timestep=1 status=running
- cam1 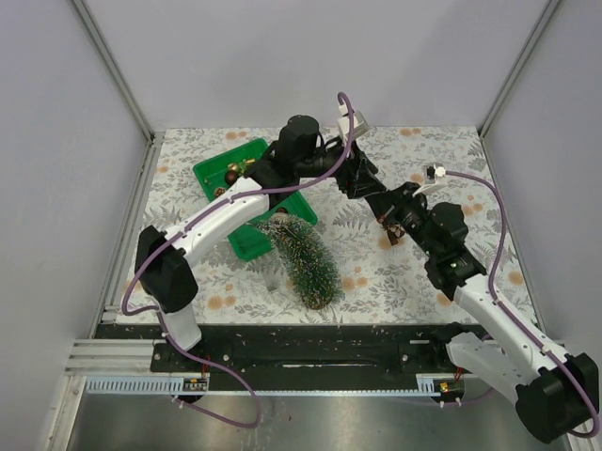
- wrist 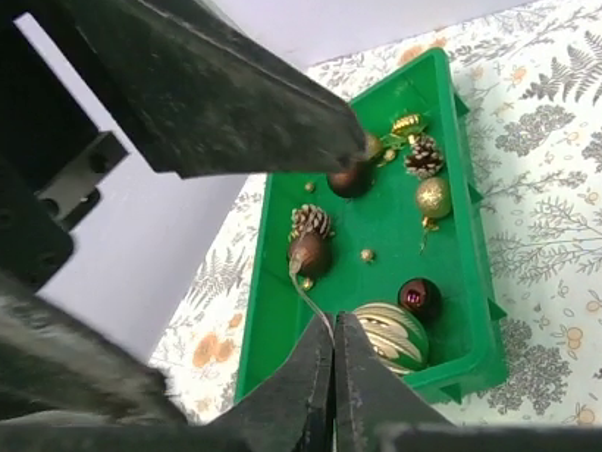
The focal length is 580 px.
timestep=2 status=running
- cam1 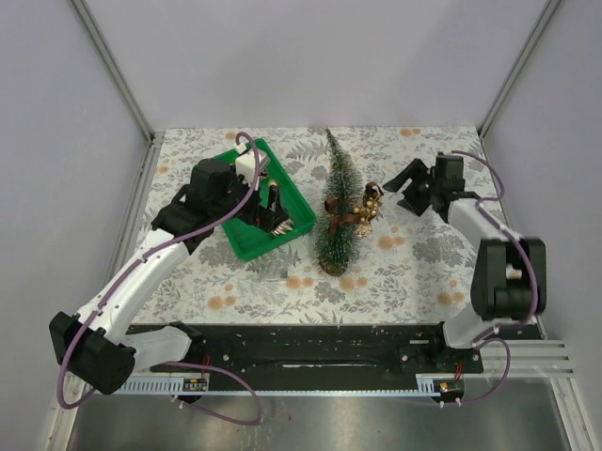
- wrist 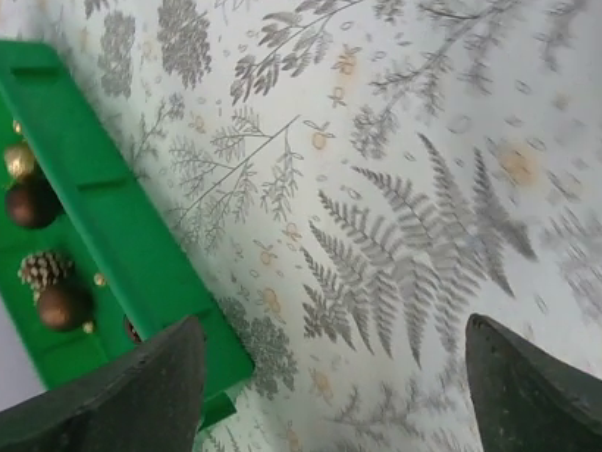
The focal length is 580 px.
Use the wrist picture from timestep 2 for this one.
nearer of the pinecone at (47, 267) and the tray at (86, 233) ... the tray
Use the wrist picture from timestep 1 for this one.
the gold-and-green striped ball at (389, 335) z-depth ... 420 millimeters
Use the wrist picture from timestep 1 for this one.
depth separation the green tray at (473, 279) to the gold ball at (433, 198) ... 118 millimeters
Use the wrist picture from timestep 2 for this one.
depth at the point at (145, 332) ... 351 millimeters
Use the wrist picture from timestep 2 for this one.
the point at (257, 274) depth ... 359 millimeters
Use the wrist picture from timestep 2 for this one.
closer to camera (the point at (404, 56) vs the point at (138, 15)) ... the point at (404, 56)
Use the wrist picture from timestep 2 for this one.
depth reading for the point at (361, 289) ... 293 millimeters
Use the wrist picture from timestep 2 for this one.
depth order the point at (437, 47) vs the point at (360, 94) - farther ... the point at (360, 94)
